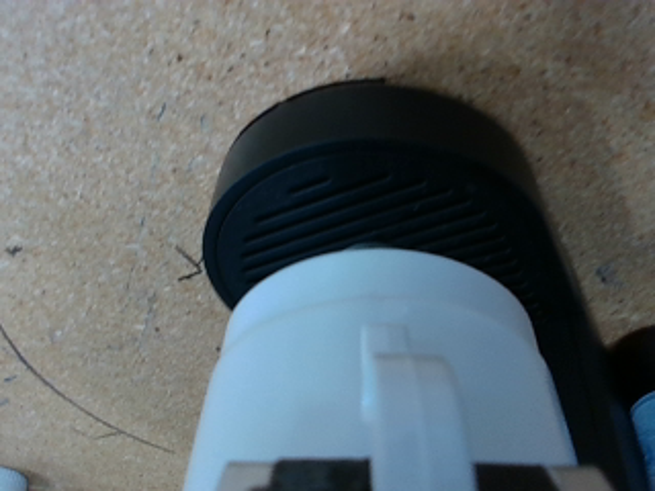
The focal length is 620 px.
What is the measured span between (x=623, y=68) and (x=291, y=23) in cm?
9.9

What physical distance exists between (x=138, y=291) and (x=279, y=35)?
0.146m

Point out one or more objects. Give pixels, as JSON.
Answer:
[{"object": "cup", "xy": [379, 379]}]

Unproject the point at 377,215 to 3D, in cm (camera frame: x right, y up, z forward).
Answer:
(1.2, 0.9, 19.7)

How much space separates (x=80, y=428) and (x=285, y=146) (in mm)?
288

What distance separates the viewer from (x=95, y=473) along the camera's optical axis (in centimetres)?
43.8

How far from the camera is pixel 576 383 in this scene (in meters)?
0.214

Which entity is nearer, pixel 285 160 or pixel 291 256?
pixel 285 160

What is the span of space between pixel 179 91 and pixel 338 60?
53 mm

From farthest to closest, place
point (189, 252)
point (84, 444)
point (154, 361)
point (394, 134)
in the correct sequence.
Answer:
point (84, 444) > point (154, 361) > point (189, 252) > point (394, 134)

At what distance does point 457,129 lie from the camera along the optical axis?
0.604ft

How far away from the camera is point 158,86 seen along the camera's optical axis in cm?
20.1

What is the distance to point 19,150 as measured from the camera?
224 mm

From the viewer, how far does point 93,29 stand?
7.40 inches

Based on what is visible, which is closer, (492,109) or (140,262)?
(492,109)

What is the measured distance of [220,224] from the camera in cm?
20.3

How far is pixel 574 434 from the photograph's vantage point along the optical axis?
0.666 feet

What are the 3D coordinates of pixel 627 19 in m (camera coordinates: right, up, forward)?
(0.081, 0.063, 0.177)
